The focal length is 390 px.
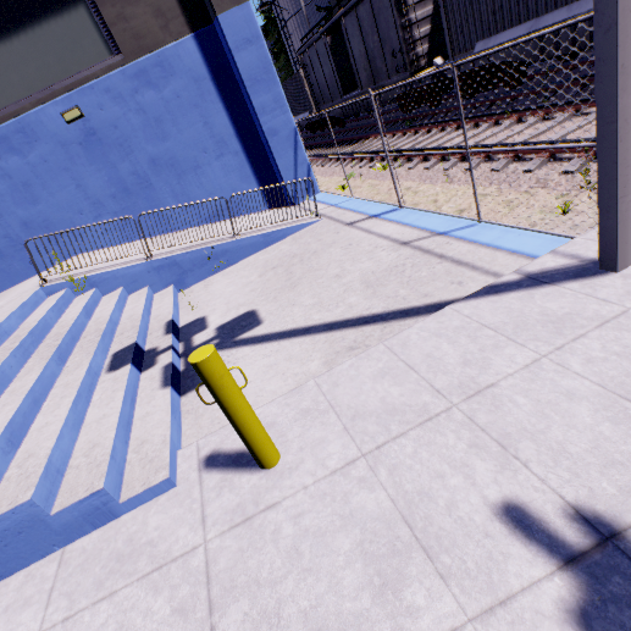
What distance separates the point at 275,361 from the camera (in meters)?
4.87

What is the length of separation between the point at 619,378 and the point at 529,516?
1.26 metres

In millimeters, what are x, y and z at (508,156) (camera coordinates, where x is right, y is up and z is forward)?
(3502, 2872, 7640)

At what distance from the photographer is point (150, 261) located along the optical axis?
28.9 feet

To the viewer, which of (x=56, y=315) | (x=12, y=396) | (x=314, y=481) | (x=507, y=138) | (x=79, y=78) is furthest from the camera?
(x=79, y=78)

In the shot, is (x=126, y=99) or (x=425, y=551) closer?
(x=425, y=551)

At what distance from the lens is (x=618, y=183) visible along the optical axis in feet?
11.2

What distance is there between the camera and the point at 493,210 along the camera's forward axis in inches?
253

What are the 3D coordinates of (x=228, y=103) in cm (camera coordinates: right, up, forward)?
(-251, 599, 1141)

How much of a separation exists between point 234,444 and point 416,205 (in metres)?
6.22

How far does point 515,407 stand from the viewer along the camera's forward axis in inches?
114

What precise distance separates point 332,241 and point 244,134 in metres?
5.87

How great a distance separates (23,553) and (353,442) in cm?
308

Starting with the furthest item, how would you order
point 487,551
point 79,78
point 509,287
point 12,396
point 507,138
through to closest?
point 79,78 → point 507,138 → point 12,396 → point 509,287 → point 487,551

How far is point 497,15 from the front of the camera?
39.0 feet

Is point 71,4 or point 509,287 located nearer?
point 509,287

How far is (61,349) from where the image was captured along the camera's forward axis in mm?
5732

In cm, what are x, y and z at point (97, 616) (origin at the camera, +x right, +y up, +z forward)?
(-157, -217, 257)

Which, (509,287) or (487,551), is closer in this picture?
(487,551)

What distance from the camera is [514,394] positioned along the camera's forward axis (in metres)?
2.99

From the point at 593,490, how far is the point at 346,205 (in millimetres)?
8657

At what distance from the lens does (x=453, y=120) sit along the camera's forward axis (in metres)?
12.1

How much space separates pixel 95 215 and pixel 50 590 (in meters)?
10.6
